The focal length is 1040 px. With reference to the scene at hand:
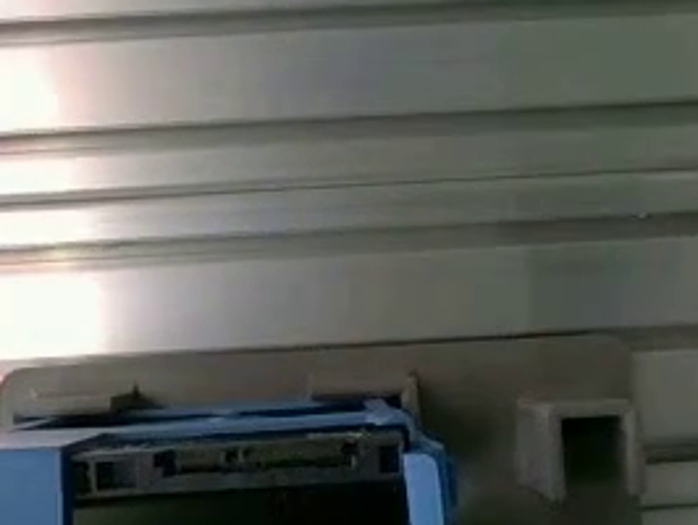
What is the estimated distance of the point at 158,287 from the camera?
0.36 m

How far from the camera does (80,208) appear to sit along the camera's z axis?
14.36 inches

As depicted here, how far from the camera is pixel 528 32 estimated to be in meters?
0.37

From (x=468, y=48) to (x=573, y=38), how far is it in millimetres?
38

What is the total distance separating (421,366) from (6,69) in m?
0.18

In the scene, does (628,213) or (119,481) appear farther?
(628,213)

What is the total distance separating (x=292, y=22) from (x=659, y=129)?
5.36 inches

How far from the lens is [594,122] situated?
371 millimetres

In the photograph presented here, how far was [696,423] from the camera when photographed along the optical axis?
1.192 feet

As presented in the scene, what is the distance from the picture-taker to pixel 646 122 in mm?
371

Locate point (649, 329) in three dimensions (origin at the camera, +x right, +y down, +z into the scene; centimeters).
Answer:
(10.6, 2.4, 36.7)

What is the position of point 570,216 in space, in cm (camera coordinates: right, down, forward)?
(7.8, -1.6, 36.8)

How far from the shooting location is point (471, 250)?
36.6 cm

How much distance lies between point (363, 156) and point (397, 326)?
0.06m

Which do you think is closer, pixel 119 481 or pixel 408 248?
pixel 119 481

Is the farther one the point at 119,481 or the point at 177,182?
the point at 177,182

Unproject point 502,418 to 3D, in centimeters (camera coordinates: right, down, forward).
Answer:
(5.3, 5.4, 35.7)

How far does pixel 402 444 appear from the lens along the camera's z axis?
0.21m

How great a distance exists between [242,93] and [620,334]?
159 mm

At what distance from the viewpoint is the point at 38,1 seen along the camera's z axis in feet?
1.21

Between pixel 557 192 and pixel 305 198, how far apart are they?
0.292 feet
